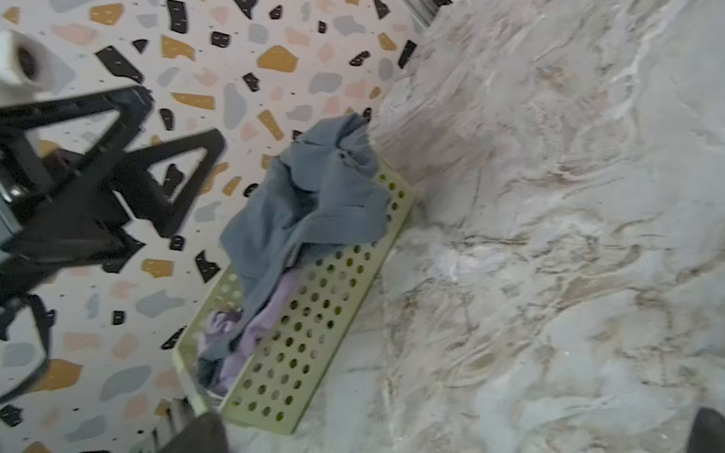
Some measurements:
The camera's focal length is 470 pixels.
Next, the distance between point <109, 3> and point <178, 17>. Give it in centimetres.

As the crow flies, point <109, 3> to point <178, 17> is 7.9 cm.

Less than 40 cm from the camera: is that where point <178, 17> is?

No

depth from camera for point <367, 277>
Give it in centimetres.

From where the picture was taken, point <367, 277> is about 52.2 cm away.

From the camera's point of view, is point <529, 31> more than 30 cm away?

Yes

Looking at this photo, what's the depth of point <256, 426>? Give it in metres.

Measured from the camera, point <256, 426> is 0.487 m away.

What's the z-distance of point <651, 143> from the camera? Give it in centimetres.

Relative to the camera, point <651, 143> sits at a depth of 32.0 cm.

